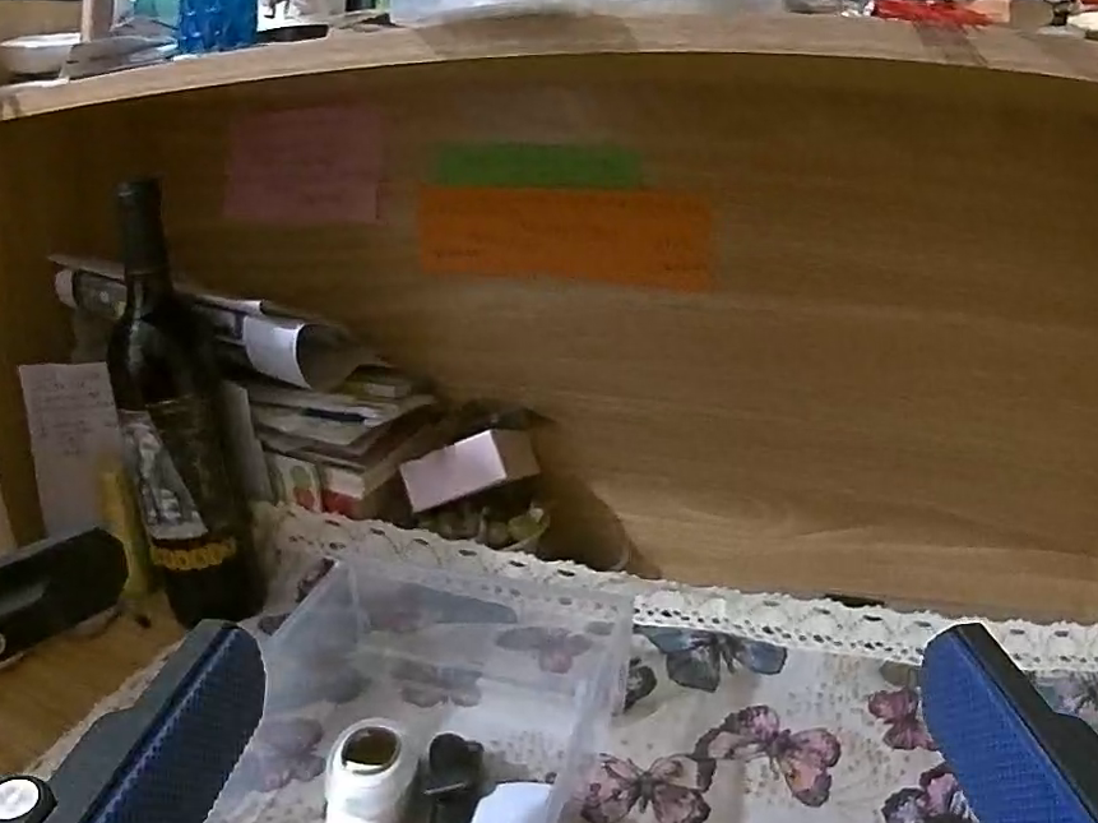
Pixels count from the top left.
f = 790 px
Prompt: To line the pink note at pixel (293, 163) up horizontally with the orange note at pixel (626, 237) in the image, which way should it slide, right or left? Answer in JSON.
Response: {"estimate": "right"}

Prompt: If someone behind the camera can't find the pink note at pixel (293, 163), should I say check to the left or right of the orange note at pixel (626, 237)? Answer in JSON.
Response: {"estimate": "left"}

